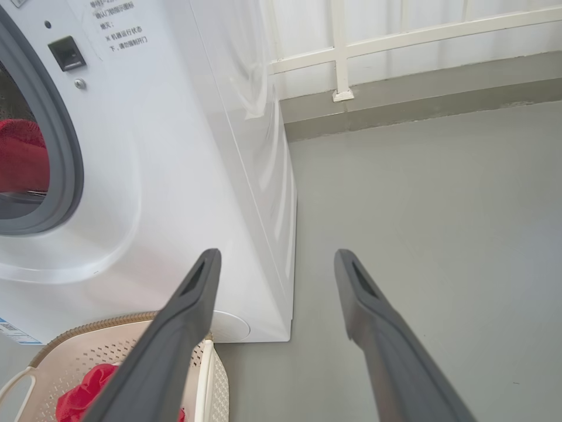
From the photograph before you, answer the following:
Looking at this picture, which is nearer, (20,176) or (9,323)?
(20,176)

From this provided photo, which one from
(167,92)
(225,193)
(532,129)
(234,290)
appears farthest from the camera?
(532,129)

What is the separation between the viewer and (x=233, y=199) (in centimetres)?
29.1

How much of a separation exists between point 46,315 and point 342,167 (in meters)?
0.818

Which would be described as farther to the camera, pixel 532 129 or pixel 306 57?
pixel 306 57

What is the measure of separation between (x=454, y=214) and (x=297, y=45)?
32.62 inches

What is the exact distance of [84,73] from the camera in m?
0.240

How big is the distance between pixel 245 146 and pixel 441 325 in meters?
0.432

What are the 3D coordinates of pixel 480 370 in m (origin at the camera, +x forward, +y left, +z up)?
(0.414, -0.297, -0.236)

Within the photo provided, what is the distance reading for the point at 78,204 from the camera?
336 mm

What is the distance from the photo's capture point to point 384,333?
73 millimetres

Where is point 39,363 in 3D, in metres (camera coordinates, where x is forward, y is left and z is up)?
(0.396, 0.371, -0.232)

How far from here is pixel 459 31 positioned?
102.9 cm

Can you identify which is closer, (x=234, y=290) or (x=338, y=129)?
(x=234, y=290)

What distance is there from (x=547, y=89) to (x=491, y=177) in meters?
0.500

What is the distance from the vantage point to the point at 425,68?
1.207 meters

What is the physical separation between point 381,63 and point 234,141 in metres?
1.122

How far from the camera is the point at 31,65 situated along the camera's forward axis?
0.779 ft

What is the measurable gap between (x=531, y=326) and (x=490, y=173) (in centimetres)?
43.4

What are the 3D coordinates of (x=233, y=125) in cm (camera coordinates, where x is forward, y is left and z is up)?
(30.8, 5.1, 8.9)

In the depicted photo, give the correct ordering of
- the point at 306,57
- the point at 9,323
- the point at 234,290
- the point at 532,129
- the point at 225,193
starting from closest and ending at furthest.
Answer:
1. the point at 225,193
2. the point at 234,290
3. the point at 9,323
4. the point at 532,129
5. the point at 306,57

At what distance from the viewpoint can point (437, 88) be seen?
3.484 ft

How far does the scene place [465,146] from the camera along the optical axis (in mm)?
871
